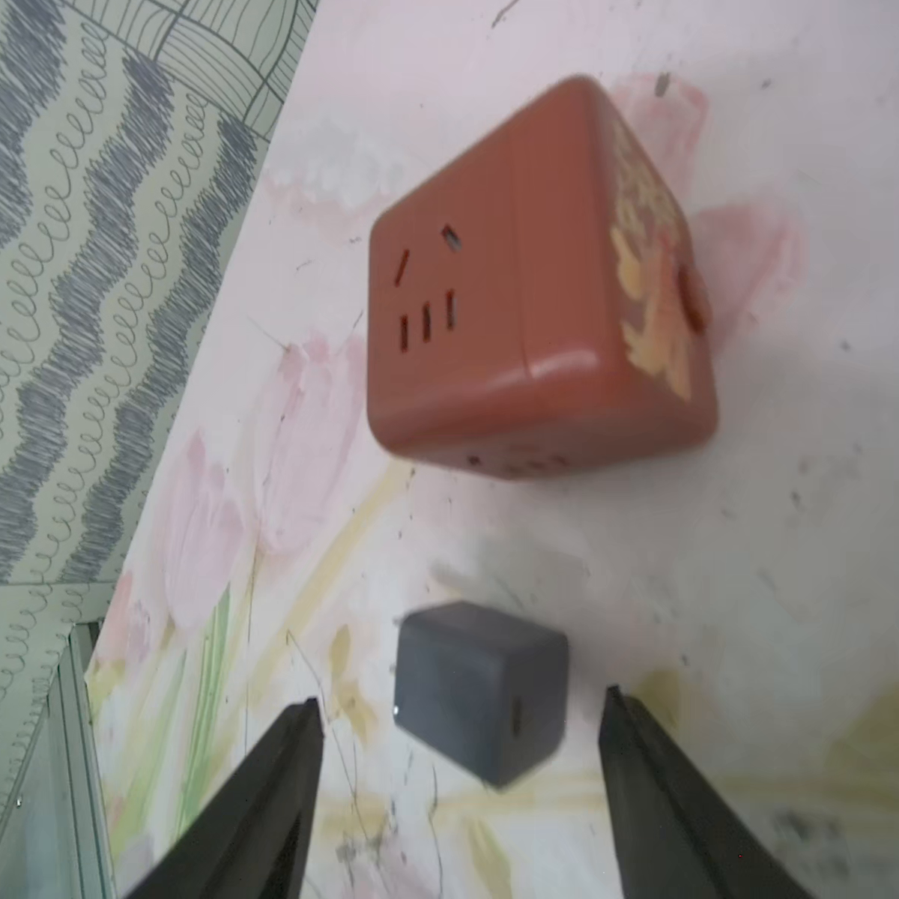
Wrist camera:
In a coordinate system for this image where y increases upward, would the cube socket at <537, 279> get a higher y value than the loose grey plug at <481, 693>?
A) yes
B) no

A

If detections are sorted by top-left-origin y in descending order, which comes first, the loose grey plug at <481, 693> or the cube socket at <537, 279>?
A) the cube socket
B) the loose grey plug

B

